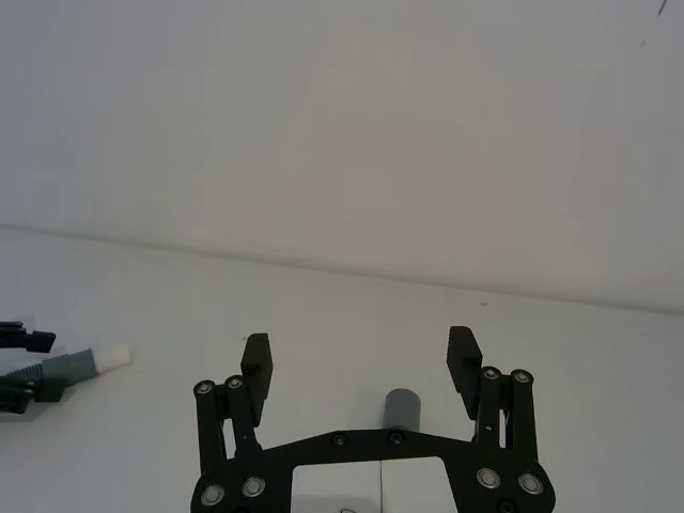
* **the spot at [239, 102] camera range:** 51.2 cm
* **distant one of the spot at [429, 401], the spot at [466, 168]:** The spot at [466, 168]
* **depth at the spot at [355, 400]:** 36.0 cm
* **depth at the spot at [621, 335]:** 46.9 cm
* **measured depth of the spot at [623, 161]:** 47.2 cm
